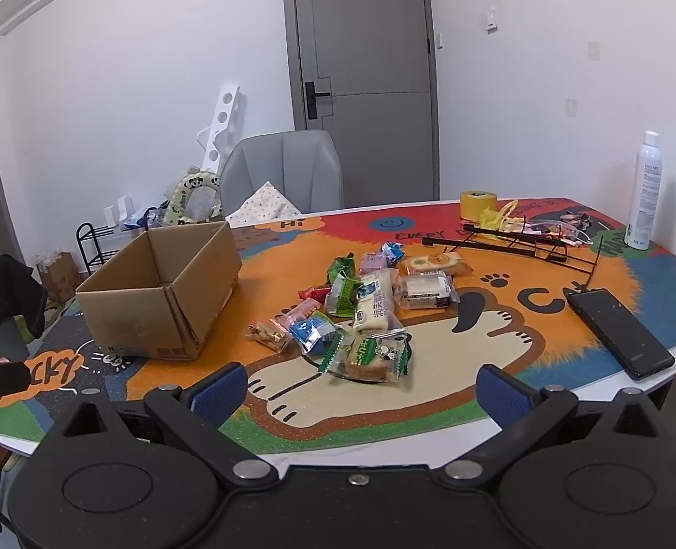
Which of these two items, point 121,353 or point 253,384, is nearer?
point 253,384

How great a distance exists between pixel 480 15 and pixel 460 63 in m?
0.365

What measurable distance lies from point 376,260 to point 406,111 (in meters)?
1.860

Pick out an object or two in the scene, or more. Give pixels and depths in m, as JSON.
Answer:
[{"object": "white packet", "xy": [374, 302], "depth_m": 0.415}, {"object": "black phone", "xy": [620, 340], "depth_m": 0.316}, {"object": "yellow tape roll", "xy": [478, 205], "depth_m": 0.689}, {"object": "white spray bottle", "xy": [645, 193], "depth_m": 0.486}, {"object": "bright cartoon mat", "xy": [494, 348], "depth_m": 0.363}]

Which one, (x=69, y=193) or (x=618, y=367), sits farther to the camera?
(x=69, y=193)

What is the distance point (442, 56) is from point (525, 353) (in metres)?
2.014

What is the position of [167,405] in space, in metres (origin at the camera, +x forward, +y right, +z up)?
(0.078, -0.043, -0.032)

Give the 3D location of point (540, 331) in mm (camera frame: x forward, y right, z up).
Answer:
(375, 238, -67)

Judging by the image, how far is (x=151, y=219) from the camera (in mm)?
1962

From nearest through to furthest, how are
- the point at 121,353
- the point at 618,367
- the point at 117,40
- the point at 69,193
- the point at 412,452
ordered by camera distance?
the point at 412,452 < the point at 618,367 < the point at 121,353 < the point at 117,40 < the point at 69,193

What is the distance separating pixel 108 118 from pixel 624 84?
8.687 feet

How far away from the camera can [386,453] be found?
10.55 inches

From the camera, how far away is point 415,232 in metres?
0.677

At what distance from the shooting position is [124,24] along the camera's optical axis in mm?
1619

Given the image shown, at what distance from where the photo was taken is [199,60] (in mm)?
1819

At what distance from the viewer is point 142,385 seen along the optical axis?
14.25 inches

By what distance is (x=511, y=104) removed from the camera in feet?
3.801

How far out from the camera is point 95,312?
36.8cm
